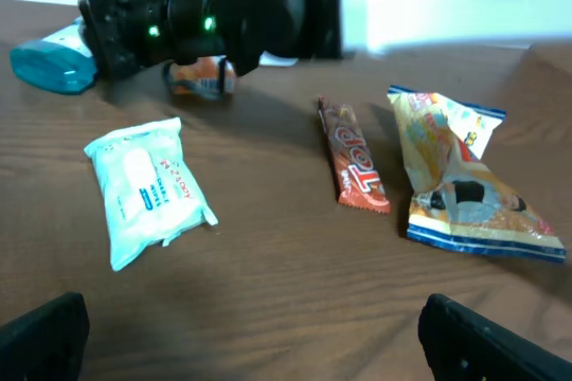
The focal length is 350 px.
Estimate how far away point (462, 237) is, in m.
0.308
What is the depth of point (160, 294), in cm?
23.6
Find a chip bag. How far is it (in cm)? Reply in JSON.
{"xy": [154, 197], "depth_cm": 24.8}
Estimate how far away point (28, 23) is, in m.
0.442
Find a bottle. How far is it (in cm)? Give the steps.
Position in the image: (52, 59)
Edge pixels: (44, 38), (70, 93)
Size in the image = √((70 - 44)² + (93 - 38)²) = 61 px
Actual size ≈ 6.5 cm
Distance from the camera = focal length · actual size / size in the image = 350 · 6.5 / 61 = 37.3 cm
